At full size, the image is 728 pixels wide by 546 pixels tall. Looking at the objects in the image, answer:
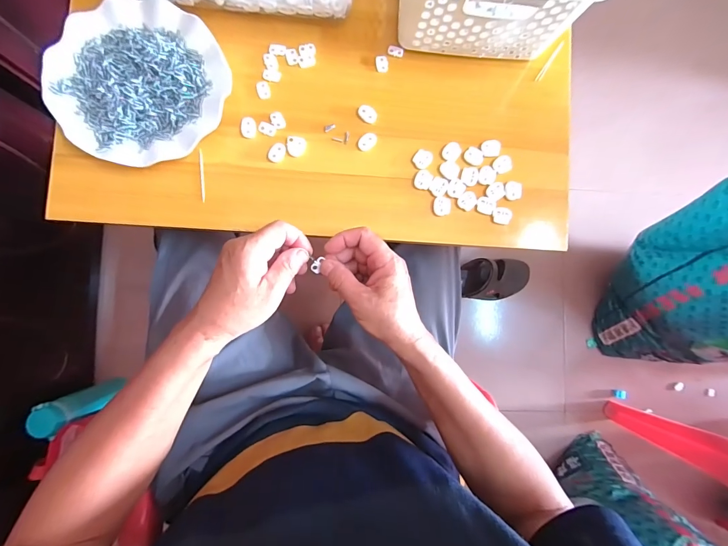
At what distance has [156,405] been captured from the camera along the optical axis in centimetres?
30.3

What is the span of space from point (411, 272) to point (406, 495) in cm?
28.5

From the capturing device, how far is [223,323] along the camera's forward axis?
12.03 inches

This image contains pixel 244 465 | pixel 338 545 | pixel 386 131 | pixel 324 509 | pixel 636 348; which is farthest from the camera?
pixel 636 348

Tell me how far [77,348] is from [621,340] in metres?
1.280

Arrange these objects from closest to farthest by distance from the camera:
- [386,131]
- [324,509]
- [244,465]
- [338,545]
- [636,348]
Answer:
[338,545], [324,509], [244,465], [386,131], [636,348]

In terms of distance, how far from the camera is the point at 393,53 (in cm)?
41.7

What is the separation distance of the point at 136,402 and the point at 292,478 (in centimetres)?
15.3

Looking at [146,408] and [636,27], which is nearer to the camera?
[146,408]

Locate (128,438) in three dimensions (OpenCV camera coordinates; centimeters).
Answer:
(-20.2, 14.2, 29.6)

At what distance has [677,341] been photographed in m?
0.758

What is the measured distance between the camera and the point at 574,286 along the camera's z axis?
2.941 ft

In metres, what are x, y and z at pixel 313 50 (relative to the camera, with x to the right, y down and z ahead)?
(-0.060, -0.265, 0.412)

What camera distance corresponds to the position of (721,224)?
0.537 m

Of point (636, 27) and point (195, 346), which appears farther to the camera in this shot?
point (636, 27)

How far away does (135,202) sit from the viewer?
0.380 metres

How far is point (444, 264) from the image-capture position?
1.657 ft

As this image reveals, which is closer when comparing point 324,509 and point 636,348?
point 324,509

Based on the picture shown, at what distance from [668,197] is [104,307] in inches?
52.78

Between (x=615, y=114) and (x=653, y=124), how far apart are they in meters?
0.099

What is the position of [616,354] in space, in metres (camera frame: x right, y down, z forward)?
(0.656, 0.212, 0.895)

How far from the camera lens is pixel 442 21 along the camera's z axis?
359 mm

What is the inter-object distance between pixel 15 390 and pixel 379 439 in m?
0.699
